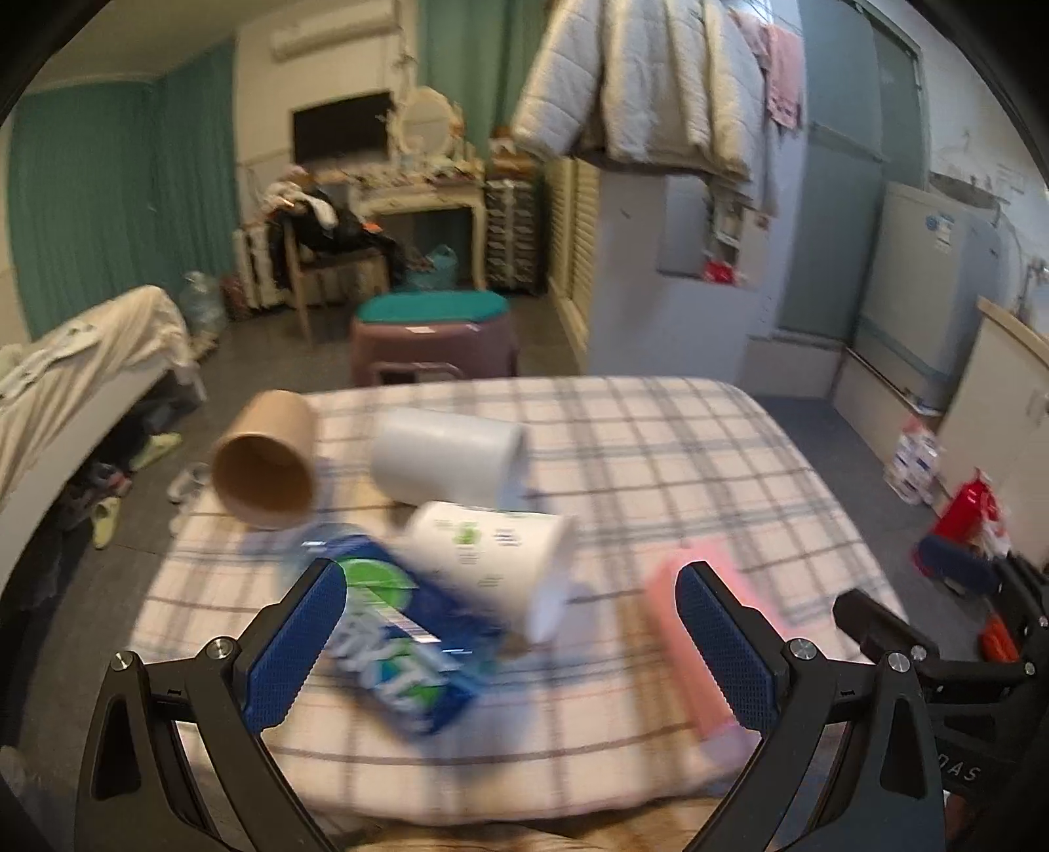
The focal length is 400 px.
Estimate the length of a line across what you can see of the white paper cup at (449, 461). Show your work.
Actual size ≈ 11.5 cm
Opposite edges: (372, 451), (526, 471)
Size in pixels = √((526 − 372)² + (471 − 451)²) = 155 px
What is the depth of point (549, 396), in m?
0.420
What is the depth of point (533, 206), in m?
1.974
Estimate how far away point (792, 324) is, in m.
1.267
